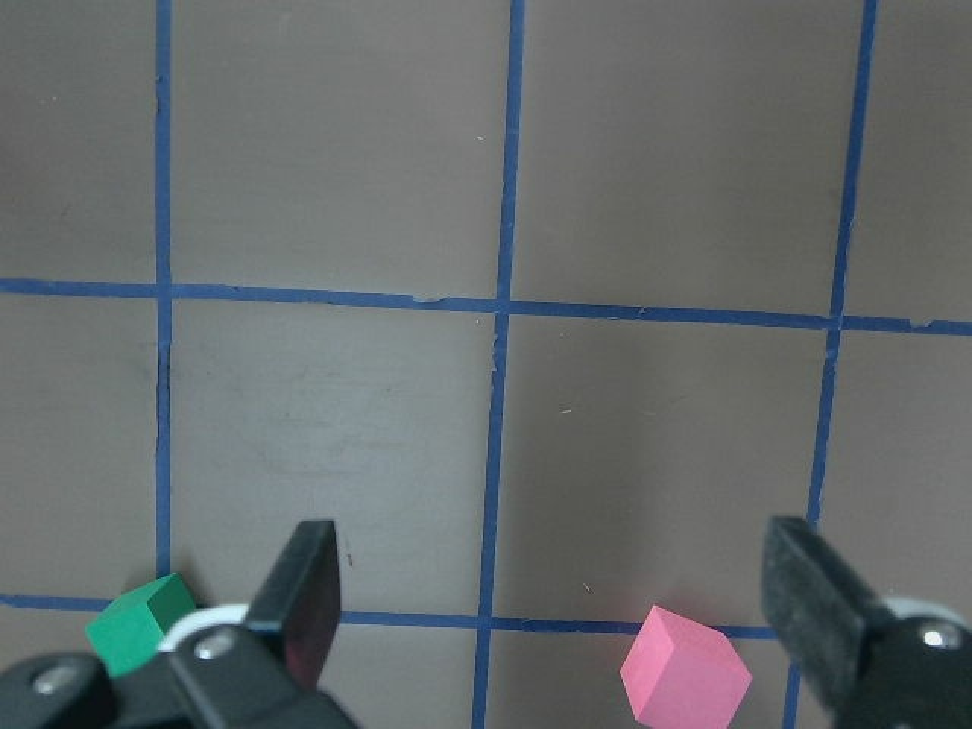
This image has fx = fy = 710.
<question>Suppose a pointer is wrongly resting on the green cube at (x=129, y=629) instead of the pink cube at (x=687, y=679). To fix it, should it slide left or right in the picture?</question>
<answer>right</answer>
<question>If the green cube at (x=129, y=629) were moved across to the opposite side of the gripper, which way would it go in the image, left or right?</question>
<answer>right</answer>
